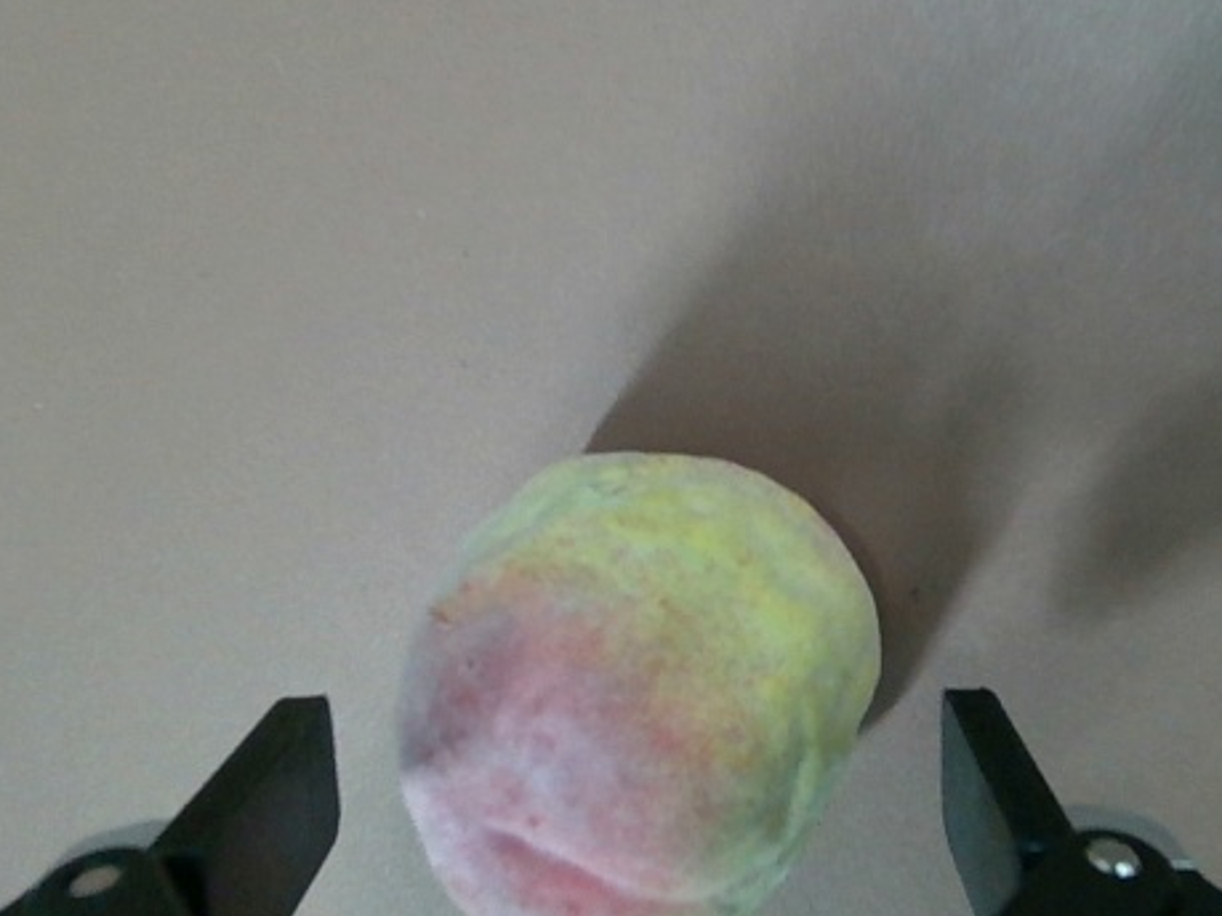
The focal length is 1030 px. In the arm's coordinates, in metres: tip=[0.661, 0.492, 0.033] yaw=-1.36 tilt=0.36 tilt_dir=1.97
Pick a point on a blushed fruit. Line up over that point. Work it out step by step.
Blushed fruit: at (645, 667)
Where the gripper would land: (641, 714)
Gap right in the image ≈ 0.010 m
Gap up in the image ≈ 0.020 m
Image right, in the arm's axes = (cos(yaw), sin(yaw)) = (cos(-1.36), sin(-1.36)) = (0.209, -0.978)
Image up, in the arm's axes = (-sin(yaw), cos(yaw)) = (0.978, 0.209)
Move = gap right × image right + gap up × image up = 0.010 × (0.209, -0.978) + 0.020 × (0.978, 0.209) = (0.022, -0.006) m
New position = tip + move = (0.661, 0.492) + (0.022, -0.006) = (0.683, 0.486) m
Length of the move = √(0.022² + (-0.006)²) = 0.023 m
Already lined up (within 0.02 m)? 0.023 ≥ 0.02, so no
